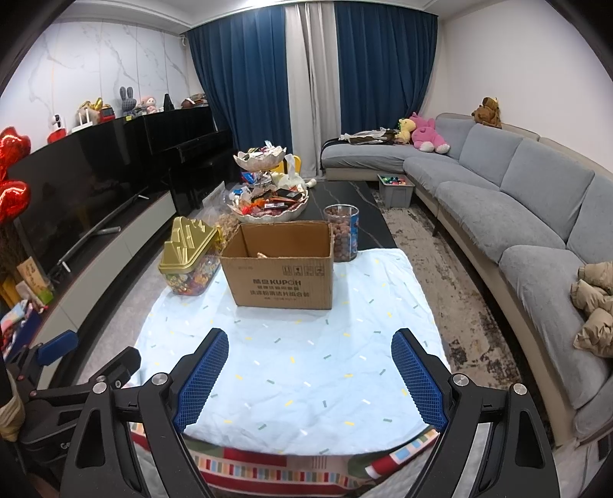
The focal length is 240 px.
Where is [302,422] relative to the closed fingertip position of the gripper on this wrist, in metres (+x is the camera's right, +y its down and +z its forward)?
(-0.015, 0.229, 0.200)

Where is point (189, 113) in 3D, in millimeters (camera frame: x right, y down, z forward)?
(-1308, -1623, 1919)

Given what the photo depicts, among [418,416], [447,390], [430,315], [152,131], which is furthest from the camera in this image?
[152,131]

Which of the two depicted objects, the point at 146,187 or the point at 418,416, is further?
the point at 146,187

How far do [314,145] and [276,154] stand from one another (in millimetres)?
2049

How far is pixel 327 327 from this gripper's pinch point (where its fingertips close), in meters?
0.38

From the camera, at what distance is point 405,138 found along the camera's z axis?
7.185 ft

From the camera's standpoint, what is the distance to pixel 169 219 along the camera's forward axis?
66.06 inches

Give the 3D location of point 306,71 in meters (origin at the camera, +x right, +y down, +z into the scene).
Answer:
(-0.045, -2.160, 2.013)

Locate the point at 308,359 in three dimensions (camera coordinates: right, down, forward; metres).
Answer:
(-0.004, 0.187, 0.434)

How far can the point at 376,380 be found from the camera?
0.38 metres

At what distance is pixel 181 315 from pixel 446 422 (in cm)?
62.2

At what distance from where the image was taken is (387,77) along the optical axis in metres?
2.04

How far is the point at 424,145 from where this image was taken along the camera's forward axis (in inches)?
76.34

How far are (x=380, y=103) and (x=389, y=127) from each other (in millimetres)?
327

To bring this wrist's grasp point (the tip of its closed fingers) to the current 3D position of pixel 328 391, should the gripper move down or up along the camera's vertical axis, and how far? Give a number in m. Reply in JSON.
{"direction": "down", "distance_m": 0.191}

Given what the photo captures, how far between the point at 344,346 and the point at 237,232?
365 millimetres

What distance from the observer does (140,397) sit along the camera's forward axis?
63mm

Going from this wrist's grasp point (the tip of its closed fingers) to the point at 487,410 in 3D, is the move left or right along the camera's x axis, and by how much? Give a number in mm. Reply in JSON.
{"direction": "right", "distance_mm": 69}

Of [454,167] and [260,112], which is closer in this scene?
[454,167]

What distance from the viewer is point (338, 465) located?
0.908ft

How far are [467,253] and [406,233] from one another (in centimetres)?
53.7

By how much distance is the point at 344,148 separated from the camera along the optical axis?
199.2 cm

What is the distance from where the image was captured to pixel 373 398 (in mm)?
353

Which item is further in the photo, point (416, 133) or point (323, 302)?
point (416, 133)

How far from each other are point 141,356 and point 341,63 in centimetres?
306.2

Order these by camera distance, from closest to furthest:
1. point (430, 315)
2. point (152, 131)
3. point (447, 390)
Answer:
1. point (447, 390)
2. point (430, 315)
3. point (152, 131)
